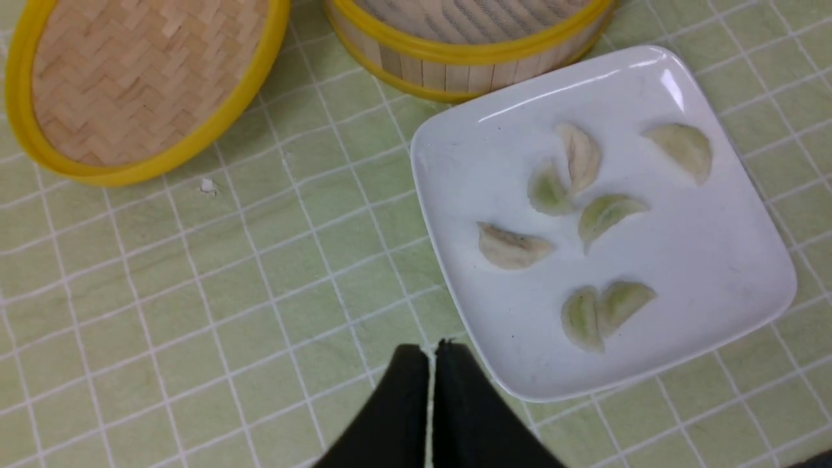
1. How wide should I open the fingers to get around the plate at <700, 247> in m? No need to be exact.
0.24 m
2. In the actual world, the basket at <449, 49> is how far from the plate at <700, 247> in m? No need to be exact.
0.24 m
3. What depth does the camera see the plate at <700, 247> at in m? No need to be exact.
0.44 m
